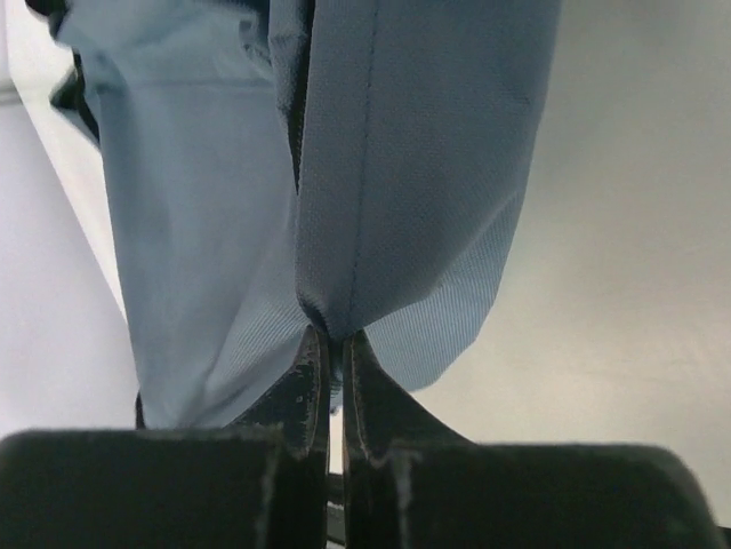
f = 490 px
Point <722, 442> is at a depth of 17.9 cm.
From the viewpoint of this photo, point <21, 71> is 72.7 cm away.
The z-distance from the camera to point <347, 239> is 12.6 cm.
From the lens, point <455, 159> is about 13.5 cm away.
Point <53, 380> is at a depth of 76.7 cm.
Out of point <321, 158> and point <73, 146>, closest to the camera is point <321, 158>.
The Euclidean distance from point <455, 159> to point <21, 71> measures 85.8 cm.
